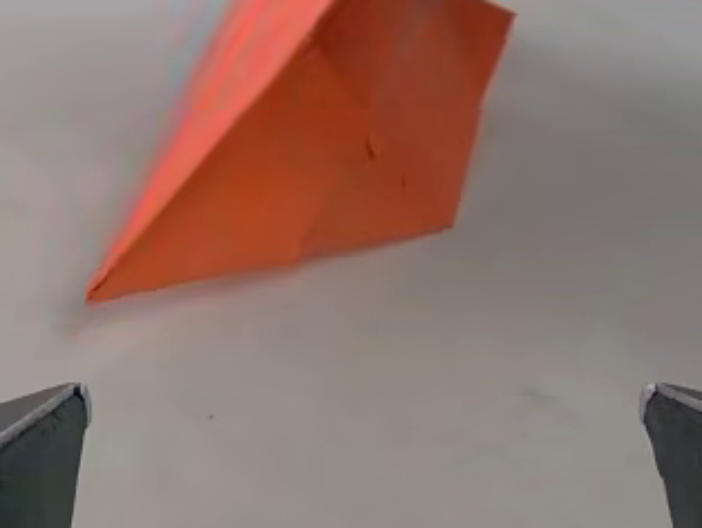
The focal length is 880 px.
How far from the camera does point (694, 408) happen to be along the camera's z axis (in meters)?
0.093

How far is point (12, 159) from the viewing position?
21.0 centimetres

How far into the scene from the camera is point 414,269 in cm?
21.2

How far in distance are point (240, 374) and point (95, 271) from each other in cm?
4.1

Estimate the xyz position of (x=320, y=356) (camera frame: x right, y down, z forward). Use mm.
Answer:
(-6, 20, 186)

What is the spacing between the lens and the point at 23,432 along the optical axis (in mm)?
78

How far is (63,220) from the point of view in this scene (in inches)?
7.85

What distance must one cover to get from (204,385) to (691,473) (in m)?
0.105

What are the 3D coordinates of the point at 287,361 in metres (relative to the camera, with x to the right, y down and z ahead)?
(-0.013, 0.020, 0.183)

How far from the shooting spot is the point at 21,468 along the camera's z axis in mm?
75

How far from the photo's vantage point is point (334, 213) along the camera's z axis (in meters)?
0.201

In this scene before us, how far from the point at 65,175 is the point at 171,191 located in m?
0.043

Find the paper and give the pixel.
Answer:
[323,117]

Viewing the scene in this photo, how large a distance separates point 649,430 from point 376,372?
0.288 ft

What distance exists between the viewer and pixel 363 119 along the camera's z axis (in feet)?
0.646

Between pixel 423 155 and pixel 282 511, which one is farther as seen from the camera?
pixel 423 155
